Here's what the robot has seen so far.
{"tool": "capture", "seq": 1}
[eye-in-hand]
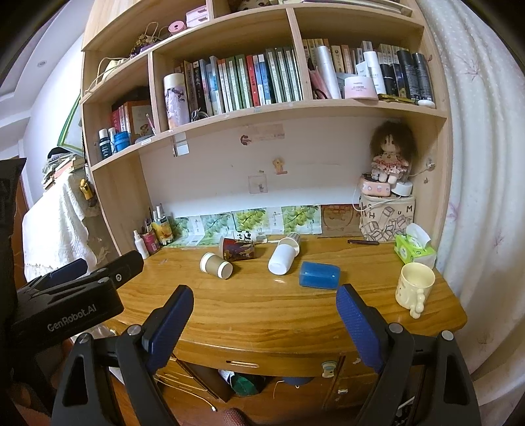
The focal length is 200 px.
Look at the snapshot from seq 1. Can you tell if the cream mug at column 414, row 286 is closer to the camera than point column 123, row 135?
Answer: Yep
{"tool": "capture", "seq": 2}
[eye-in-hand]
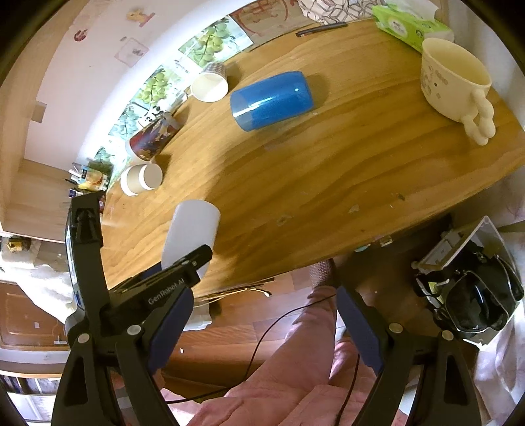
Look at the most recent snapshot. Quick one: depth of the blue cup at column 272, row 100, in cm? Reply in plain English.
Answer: The blue cup at column 272, row 100 sits about 21.0 centimeters away.
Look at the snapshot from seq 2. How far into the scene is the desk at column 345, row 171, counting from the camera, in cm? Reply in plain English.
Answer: It's about 20.7 centimeters away.
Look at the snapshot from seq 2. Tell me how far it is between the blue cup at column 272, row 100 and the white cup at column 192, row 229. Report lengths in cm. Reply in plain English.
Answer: It comes to 18.3 centimeters.
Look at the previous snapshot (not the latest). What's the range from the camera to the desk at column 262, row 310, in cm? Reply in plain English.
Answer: It's 46.6 centimeters away.
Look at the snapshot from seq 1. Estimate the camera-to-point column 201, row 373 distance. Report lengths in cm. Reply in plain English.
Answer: About 62.4 centimeters from the camera.
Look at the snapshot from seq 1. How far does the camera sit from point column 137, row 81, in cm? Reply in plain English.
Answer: Its depth is about 46.1 centimeters.
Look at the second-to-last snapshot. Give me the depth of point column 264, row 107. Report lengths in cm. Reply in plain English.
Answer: Roughly 38.3 centimeters.
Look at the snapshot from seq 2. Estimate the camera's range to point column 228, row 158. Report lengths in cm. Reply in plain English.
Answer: Maybe 29.1 centimeters.
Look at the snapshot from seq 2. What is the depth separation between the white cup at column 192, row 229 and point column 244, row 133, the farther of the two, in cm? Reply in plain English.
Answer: Point column 244, row 133 sits 6.7 centimeters further back.
